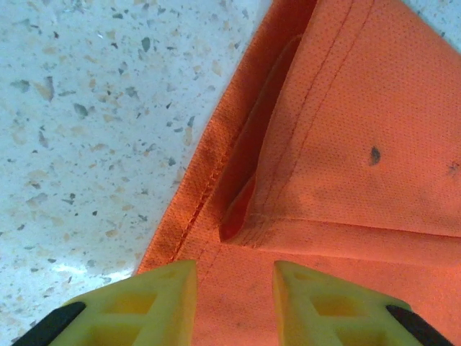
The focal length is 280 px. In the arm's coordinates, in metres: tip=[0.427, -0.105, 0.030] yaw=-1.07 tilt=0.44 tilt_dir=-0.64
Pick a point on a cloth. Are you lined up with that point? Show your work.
Cloth: at (324, 169)
Spot straight below the gripper: (217, 250)
Error right in the image ≈ 0.036 m
Error up in the image ≈ 0.033 m
Image right, in the arm's axes = (cos(yaw), sin(yaw)) = (cos(-1.07), sin(-1.07)) = (0.480, -0.877)
Image up, in the arm's axes = (-sin(yaw), cos(yaw)) = (0.877, 0.480)
Move = error right · image right + error up · image up = 0.036 · (0.480, -0.877) + 0.033 · (0.877, 0.480) = (0.046, -0.016) m
New position = tip + move = (0.427, -0.105) + (0.046, -0.016) = (0.473, -0.121) m
Length of the move = √(0.046² + (-0.016)²) = 0.049 m
Lined up (within 0.02 m)? 0.049 ≥ 0.02, so no
